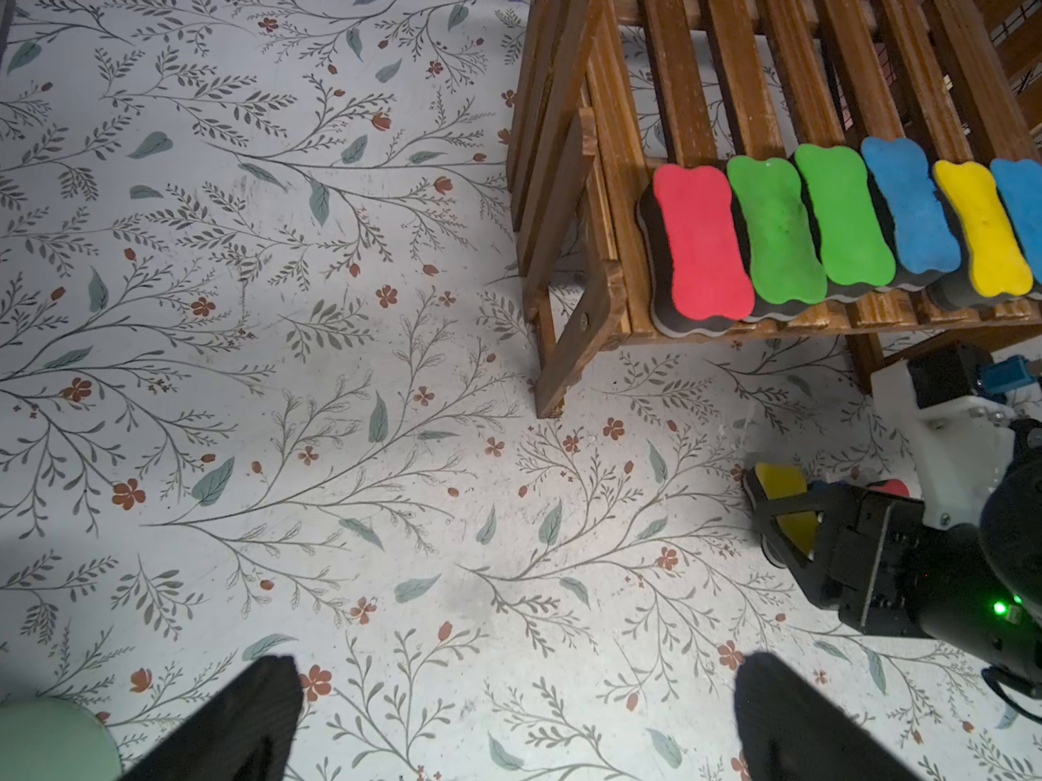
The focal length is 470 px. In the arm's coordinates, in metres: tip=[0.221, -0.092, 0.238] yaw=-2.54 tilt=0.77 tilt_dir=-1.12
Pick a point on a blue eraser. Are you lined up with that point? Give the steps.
Blue eraser: pixel (895, 160)
Going straight down, the gripper lands at: (461, 599)
Error right in the picture ≈ 0.197 m
Error up in the picture ≈ 0.197 m
Picture right, in the arm's axes = (cos(yaw), sin(yaw)) = (cos(-2.54), sin(-2.54)) = (-0.824, -0.566)
Picture up, in the arm's axes = (-sin(yaw), cos(yaw)) = (0.566, -0.824)
Move = error right × picture right + error up × picture up = 0.197 × (-0.824, -0.566) + 0.197 × (0.566, -0.824) = (-0.051, -0.274) m
New position = tip + move = (0.221, -0.092) + (-0.051, -0.274) = (0.170, -0.366) m
Distance to move = √((-0.051)² + (-0.274)²) = 0.279 m
Lined up (within 0.02 m)? 0.279 ≥ 0.02, so no
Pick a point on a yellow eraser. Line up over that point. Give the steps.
Yellow eraser: pixel (996, 263)
Going straight down, the gripper lands at: (461, 599)
Error right in the picture ≈ 0.243 m
Error up in the picture ≈ 0.149 m
Picture right, in the arm's axes = (cos(yaw), sin(yaw)) = (cos(-2.54), sin(-2.54)) = (-0.824, -0.566)
Picture up, in the arm's axes = (-sin(yaw), cos(yaw)) = (0.566, -0.824)
Move = error right × picture right + error up × picture up = 0.243 × (-0.824, -0.566) + 0.149 × (0.566, -0.824) = (-0.116, -0.260) m
New position = tip + move = (0.221, -0.092) + (-0.116, -0.260) = (0.105, -0.352) m
Distance to move = √((-0.116)² + (-0.260)²) = 0.285 m
Lined up to begin with (within 0.02 m)? 0.285 ≥ 0.02, so no
